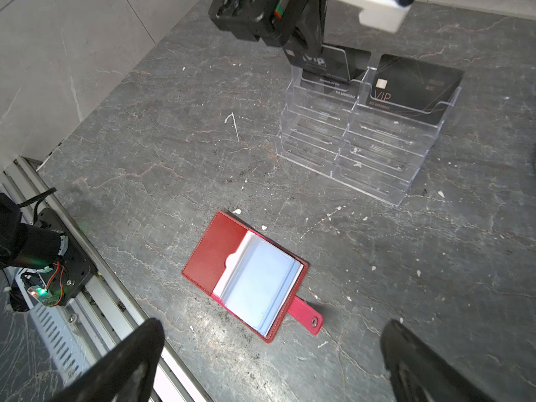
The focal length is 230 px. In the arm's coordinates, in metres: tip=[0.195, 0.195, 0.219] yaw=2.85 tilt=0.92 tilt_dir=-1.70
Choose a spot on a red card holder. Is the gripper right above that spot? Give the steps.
Red card holder: pixel (225, 232)
Going straight down, the gripper lands at: (306, 317)
Offset right in the image ≈ -0.113 m
Offset up in the image ≈ 0.108 m
Image right, in the arm's axes = (cos(yaw), sin(yaw)) = (cos(2.85), sin(2.85)) = (-0.958, 0.287)
Image up, in the arm's axes = (-sin(yaw), cos(yaw)) = (-0.287, -0.958)
Move = offset right × image right + offset up × image up = -0.113 × (-0.958, 0.287) + 0.108 × (-0.287, -0.958) = (0.077, -0.136) m
New position = tip + move = (0.195, 0.195) + (0.077, -0.136) = (0.272, 0.059) m
Distance to move = √(0.077² + (-0.136)²) = 0.156 m
Lined up (within 0.02 m)? 0.156 ≥ 0.02, so no
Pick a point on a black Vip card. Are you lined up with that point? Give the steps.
Black Vip card: pixel (413, 85)
Going straight down, the gripper lands at: (306, 317)
Offset right in the image ≈ 0.145 m
Offset up in the image ≈ 0.225 m
Image right, in the arm's axes = (cos(yaw), sin(yaw)) = (cos(2.85), sin(2.85)) = (-0.958, 0.287)
Image up, in the arm's axes = (-sin(yaw), cos(yaw)) = (-0.287, -0.958)
Move = offset right × image right + offset up × image up = 0.145 × (-0.958, 0.287) + 0.225 × (-0.287, -0.958) = (-0.203, -0.174) m
New position = tip + move = (0.195, 0.195) + (-0.203, -0.174) = (-0.008, 0.021) m
Distance to move = √((-0.203)² + (-0.174)²) = 0.267 m
Lined up (within 0.02 m)? 0.267 ≥ 0.02, so no
